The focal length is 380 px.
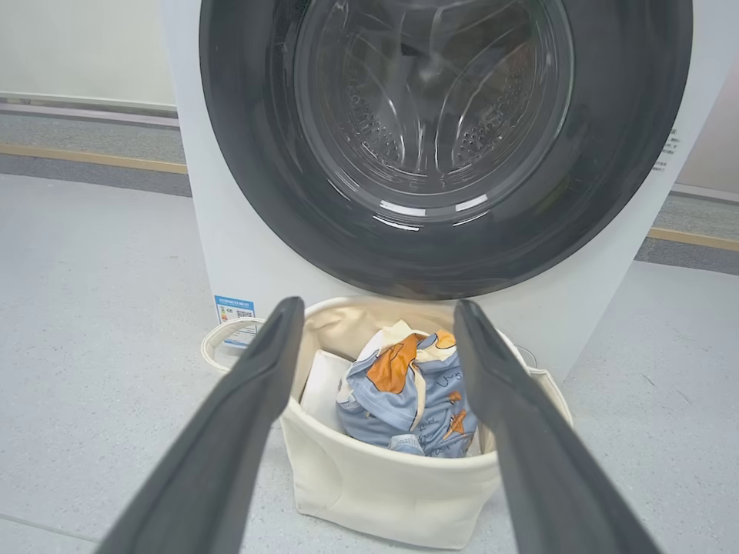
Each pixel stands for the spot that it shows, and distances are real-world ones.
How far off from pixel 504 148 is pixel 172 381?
67.0 cm

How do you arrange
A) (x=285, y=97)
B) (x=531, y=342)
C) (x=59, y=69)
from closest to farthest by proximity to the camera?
(x=285, y=97)
(x=531, y=342)
(x=59, y=69)

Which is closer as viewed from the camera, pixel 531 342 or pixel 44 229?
pixel 531 342

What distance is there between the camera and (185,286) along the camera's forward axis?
0.928 m

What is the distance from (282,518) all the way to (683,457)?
0.647 m

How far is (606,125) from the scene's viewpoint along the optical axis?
1.184 ft

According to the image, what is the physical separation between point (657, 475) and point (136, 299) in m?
1.067

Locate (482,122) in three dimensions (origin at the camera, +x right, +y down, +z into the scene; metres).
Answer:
(0.134, -0.184, 0.438)

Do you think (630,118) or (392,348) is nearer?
(630,118)

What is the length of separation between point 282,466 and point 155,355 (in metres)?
0.359

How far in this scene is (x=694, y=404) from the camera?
68.3 cm

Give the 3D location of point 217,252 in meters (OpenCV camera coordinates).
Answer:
(-0.234, -0.038, 0.596)

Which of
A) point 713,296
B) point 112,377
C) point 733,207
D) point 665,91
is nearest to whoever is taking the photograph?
point 665,91

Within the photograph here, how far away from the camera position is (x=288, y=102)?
0.448 m

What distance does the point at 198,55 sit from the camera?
42.4 cm

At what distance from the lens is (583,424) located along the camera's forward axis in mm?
640

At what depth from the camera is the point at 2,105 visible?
1.548 metres

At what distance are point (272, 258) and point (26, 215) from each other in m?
1.094

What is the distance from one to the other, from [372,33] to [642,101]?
0.938 ft

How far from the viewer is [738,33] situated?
317 millimetres

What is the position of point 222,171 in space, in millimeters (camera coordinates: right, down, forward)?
(-195, -141, 510)

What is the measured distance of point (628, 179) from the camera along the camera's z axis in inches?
14.96

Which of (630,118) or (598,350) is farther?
(598,350)
